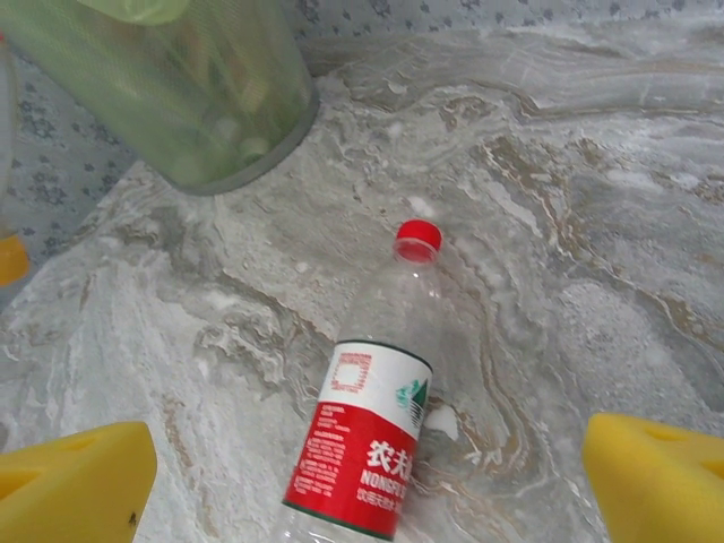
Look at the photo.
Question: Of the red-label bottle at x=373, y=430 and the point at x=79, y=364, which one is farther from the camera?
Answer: The point at x=79, y=364

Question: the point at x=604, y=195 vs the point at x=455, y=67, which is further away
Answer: The point at x=455, y=67

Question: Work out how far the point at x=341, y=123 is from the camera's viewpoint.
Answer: 480 millimeters

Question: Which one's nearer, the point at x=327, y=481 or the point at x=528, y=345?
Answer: The point at x=327, y=481

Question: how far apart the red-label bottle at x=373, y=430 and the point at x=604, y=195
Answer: 238 millimeters

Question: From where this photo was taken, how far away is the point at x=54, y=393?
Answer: 405 millimeters

